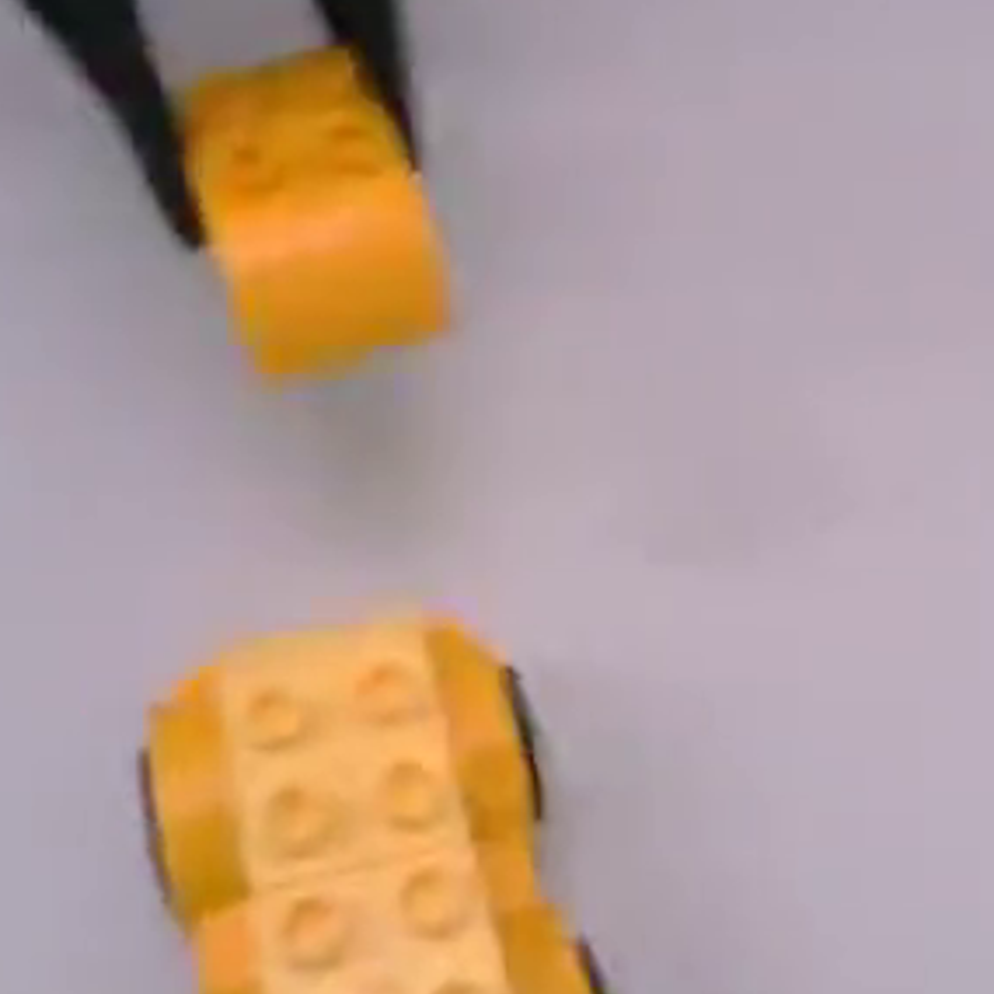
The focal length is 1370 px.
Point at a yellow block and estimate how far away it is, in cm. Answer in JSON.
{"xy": [305, 190], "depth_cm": 20.5}
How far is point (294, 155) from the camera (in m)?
0.21
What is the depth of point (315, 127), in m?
0.21
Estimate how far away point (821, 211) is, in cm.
33.5
